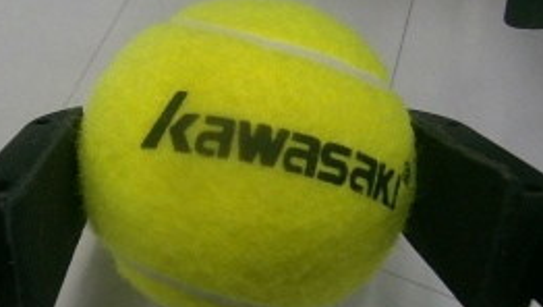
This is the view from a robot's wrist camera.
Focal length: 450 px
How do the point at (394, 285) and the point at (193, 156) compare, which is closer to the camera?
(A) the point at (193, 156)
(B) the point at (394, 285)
A
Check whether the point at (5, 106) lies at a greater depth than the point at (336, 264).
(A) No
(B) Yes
B
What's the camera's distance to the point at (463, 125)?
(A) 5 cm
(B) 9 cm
B
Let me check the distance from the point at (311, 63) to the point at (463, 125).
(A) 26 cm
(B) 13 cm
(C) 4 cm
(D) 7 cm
C
